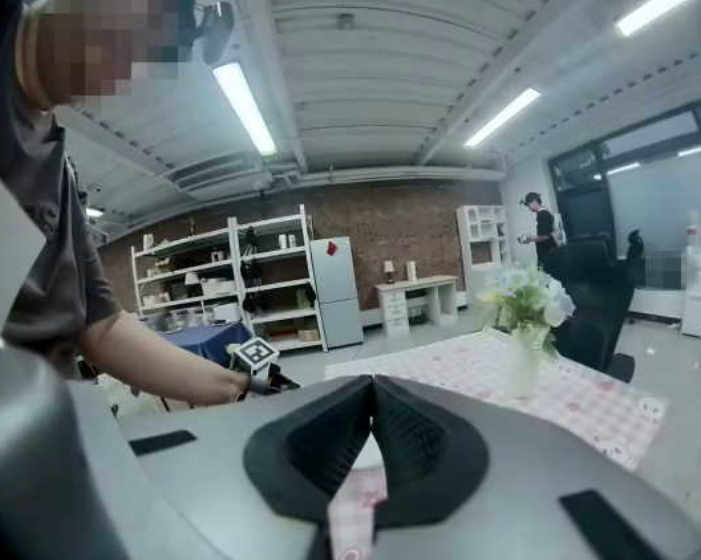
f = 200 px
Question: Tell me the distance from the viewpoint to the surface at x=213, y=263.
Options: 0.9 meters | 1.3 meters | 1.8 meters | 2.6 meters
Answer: 2.6 meters

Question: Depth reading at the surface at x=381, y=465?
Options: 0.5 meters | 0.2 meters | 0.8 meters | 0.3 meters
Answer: 0.3 meters

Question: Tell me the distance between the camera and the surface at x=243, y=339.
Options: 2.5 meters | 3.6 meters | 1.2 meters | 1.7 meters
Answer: 1.7 meters

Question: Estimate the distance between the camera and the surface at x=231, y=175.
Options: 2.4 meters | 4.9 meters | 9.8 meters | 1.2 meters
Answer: 2.4 meters

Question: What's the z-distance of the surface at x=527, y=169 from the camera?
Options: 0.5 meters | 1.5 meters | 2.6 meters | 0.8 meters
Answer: 2.6 meters

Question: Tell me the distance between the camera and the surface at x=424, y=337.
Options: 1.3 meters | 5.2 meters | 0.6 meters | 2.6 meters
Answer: 2.6 meters

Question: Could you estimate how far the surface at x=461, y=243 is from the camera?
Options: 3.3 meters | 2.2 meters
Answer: 3.3 meters

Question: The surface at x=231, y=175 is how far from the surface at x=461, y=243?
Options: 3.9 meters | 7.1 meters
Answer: 3.9 meters

